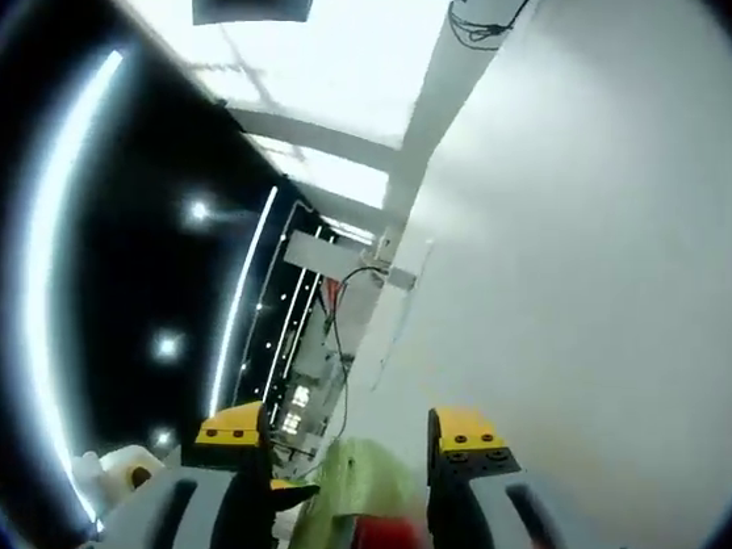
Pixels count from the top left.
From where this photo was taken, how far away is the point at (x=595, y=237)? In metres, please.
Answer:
0.094 metres
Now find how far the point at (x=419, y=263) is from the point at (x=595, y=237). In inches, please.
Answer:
16.6 inches
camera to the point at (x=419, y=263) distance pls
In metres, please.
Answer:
0.517 metres
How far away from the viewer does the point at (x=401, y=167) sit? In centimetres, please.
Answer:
234.1 centimetres
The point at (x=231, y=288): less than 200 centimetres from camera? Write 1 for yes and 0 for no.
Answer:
0
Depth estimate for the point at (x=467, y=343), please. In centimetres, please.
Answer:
20.1 centimetres
